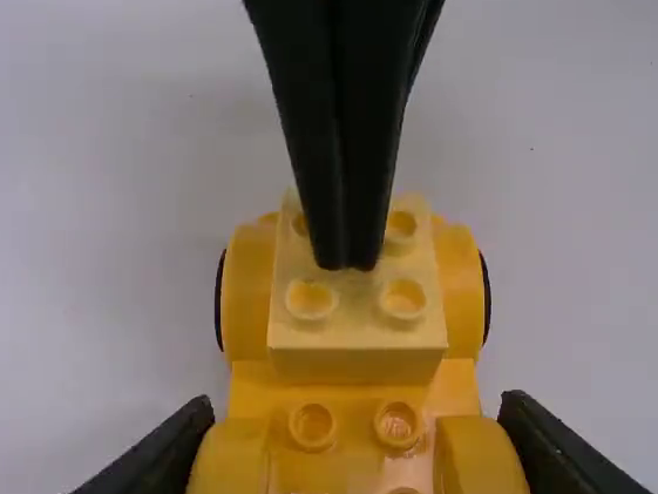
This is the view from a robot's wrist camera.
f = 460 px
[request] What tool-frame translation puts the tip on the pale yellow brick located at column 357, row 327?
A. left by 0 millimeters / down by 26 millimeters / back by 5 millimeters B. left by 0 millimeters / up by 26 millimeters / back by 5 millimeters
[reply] B. left by 0 millimeters / up by 26 millimeters / back by 5 millimeters
